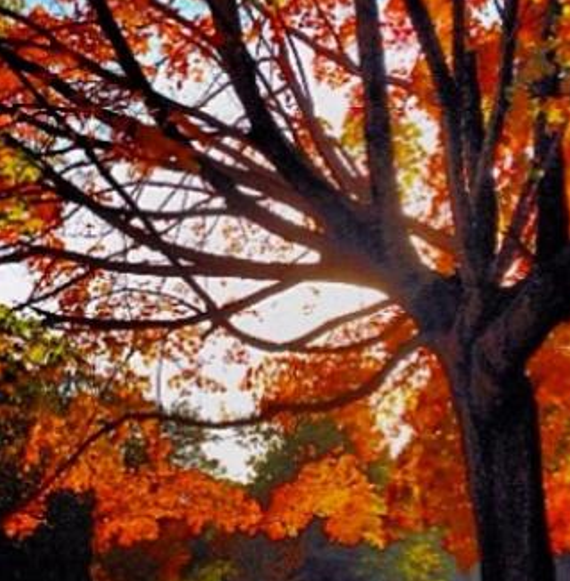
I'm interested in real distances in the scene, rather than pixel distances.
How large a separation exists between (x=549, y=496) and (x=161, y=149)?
1499 cm

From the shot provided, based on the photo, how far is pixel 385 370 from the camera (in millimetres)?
12811

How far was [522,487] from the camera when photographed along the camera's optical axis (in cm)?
1114

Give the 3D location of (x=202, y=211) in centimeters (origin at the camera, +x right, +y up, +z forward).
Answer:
(-81, 77, 1199)

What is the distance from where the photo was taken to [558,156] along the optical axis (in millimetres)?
10773

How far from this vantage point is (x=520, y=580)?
36.0ft

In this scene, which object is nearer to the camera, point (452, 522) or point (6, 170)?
point (6, 170)

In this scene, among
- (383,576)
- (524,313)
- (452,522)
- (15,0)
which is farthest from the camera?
(383,576)

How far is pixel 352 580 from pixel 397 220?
4582cm

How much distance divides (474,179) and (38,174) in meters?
4.02

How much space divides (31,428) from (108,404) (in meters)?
2.23

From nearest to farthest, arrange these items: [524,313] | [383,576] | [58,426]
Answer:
[524,313], [58,426], [383,576]

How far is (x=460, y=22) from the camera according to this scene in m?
9.39

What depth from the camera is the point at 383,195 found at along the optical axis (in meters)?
11.3

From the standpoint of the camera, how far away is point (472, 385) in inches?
440

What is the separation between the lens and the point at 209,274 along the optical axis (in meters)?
11.6

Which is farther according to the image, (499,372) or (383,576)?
(383,576)

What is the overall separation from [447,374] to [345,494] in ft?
30.6

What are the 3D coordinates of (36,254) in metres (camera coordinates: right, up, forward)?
(-2.43, 0.35, 11.83)

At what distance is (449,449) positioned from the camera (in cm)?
1990

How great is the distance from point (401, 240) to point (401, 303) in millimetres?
632

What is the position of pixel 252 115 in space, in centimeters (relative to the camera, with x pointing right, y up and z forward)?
(-29, 160, 1111)

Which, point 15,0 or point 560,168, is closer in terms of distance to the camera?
point 560,168
